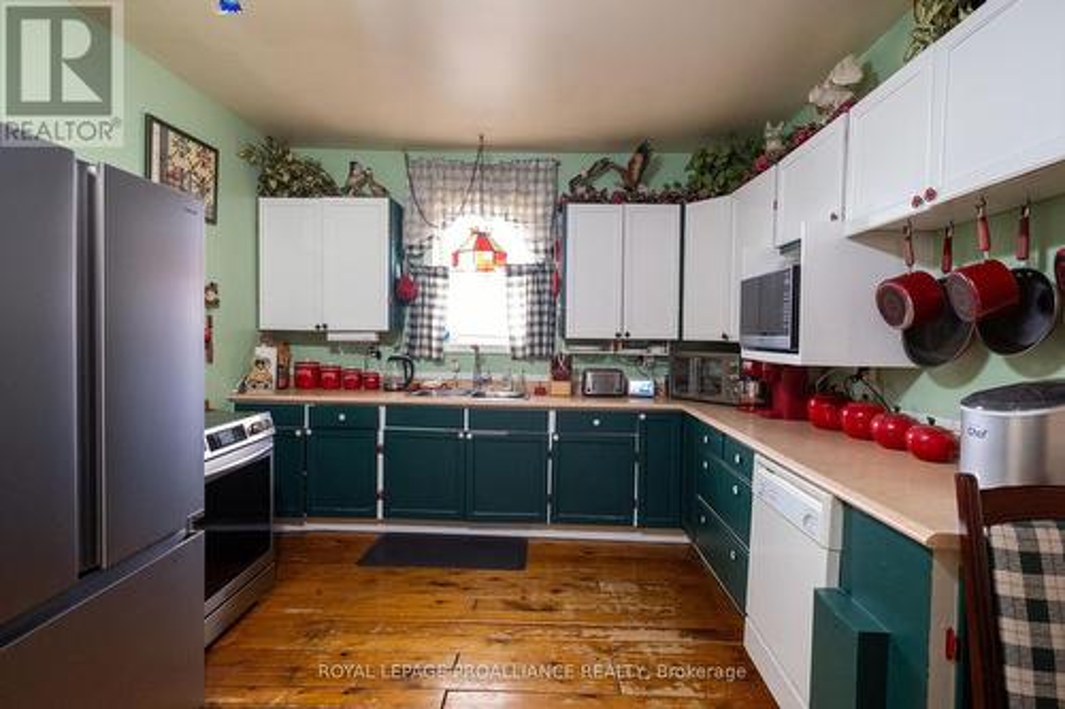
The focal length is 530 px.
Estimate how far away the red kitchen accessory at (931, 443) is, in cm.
178.4
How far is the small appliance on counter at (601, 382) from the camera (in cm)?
359.4
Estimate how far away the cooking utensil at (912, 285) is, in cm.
188.4
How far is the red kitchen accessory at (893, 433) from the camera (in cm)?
198.3
